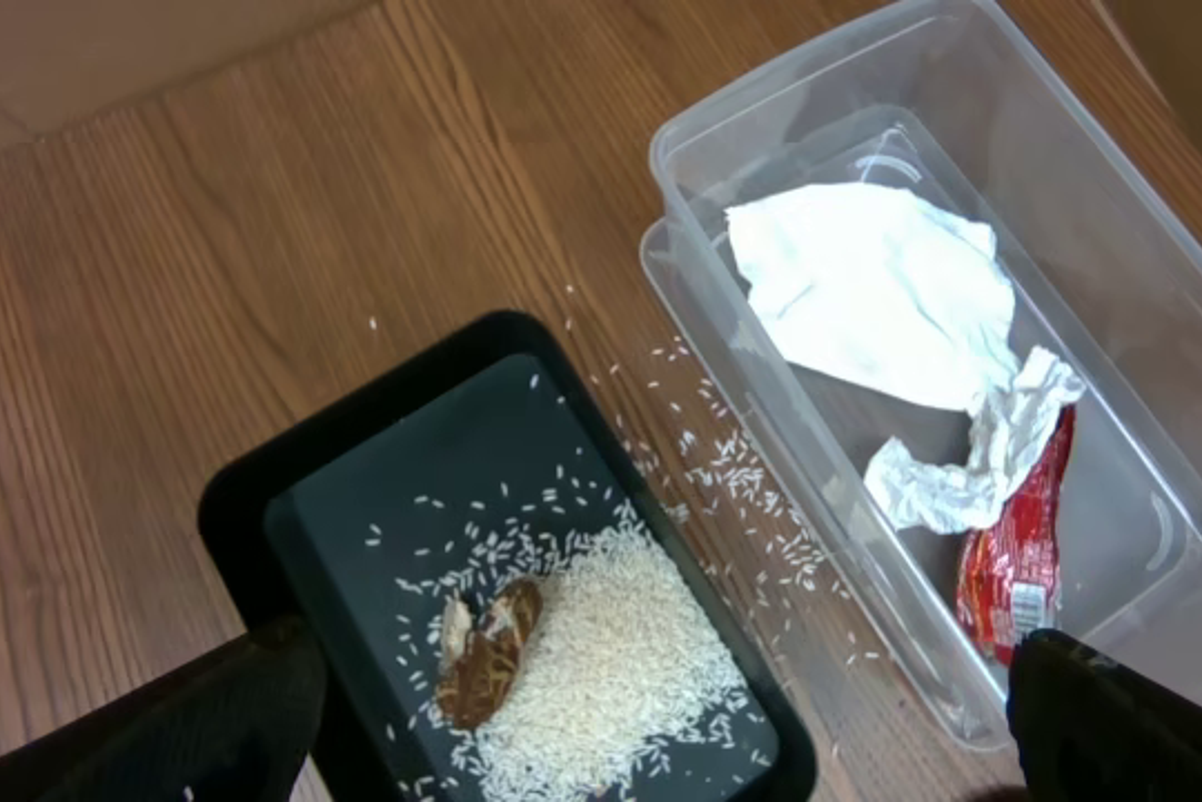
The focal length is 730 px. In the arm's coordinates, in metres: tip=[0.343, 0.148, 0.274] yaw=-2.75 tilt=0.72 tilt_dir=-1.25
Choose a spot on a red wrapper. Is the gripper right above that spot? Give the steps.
Red wrapper: pixel (1007, 591)
Going straight down, the gripper lands at: (636, 613)
Offset right in the image ≈ 0.183 m
Offset up in the image ≈ 0.011 m
Image right, in the arm's axes = (cos(yaw), sin(yaw)) = (cos(-2.75), sin(-2.75)) = (-0.924, -0.382)
Image up, in the arm's axes = (-sin(yaw), cos(yaw)) = (0.382, -0.924)
Move = offset right * image right + offset up * image up = 0.183 * (-0.924, -0.382) + 0.011 * (0.382, -0.924) = (-0.165, -0.080) m
Target = tip + move = (0.343, 0.148) + (-0.165, -0.080) = (0.178, 0.068) m
Length of the move = sqrt((-0.165)^2 + (-0.080)^2) = 0.183 m
Lined up (within 0.02 m)? 0.183 >= 0.02, so no
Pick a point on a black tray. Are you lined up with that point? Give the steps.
Black tray: pixel (448, 431)
Going straight down, the gripper lands at: (636, 613)
Offset right in the image ≈ -0.101 m
Offset up in the image ≈ 0.093 m
Image right, in the arm's axes = (cos(yaw), sin(yaw)) = (cos(-2.75), sin(-2.75)) = (-0.924, -0.382)
Image up, in the arm's axes = (-sin(yaw), cos(yaw)) = (0.382, -0.924)
Move = offset right * image right + offset up * image up = -0.101 * (-0.924, -0.382) + 0.093 * (0.382, -0.924) = (0.129, -0.047) m
Target = tip + move = (0.343, 0.148) + (0.129, -0.047) = (0.472, 0.101) m
Length of the move = sqrt(0.129^2 + (-0.047)^2) = 0.137 m
Lined up (within 0.02 m)? 0.137 >= 0.02, so no
